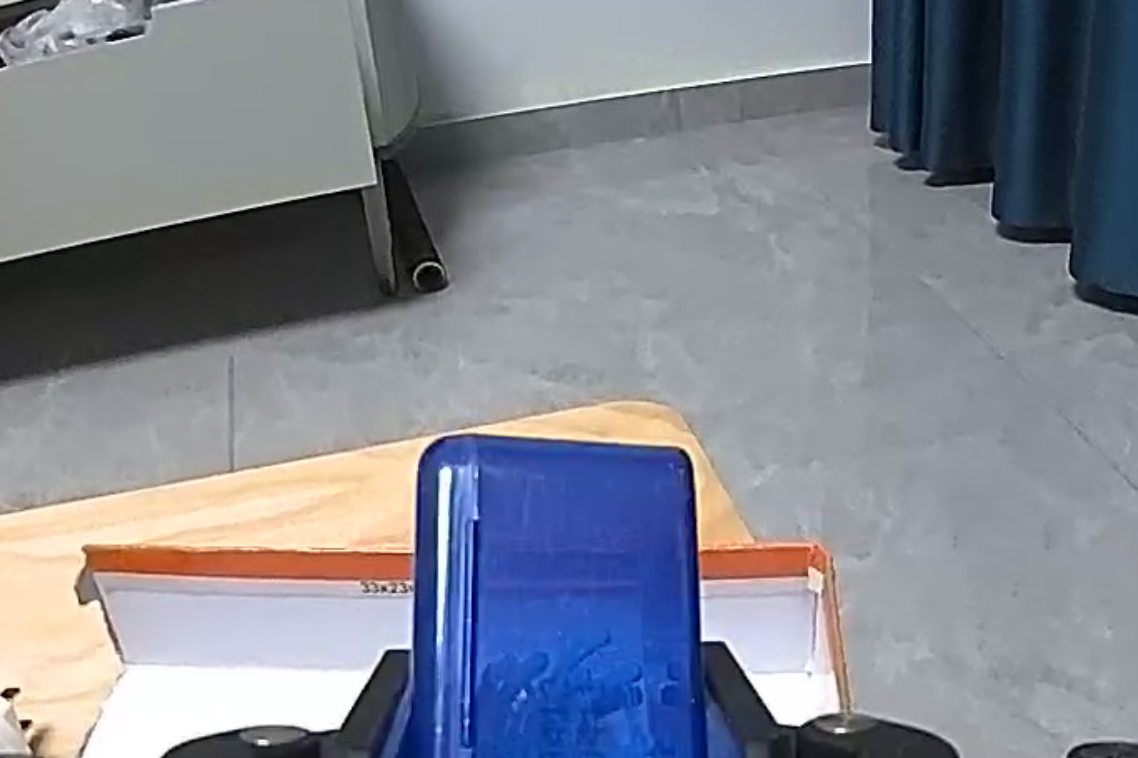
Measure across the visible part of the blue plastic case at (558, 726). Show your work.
True size ≈ 2.9 cm
Edges: (407, 730), (704, 723)
Size in pixels = √((704 − 407)² + (730 − 723)²) = 297 px
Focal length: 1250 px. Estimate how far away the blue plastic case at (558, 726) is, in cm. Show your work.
Distance from the camera = focal length × true size / size in pixels = 1250 × 2.9 / 297 = 12.2 cm
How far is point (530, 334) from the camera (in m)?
1.379
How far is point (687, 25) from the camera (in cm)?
178.0
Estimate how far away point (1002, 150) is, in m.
1.439
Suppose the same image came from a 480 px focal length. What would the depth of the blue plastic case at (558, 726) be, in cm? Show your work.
Distance from the camera = focal length × true size / size in pixels = 480 × 2.9 / 297 = 4.7 cm
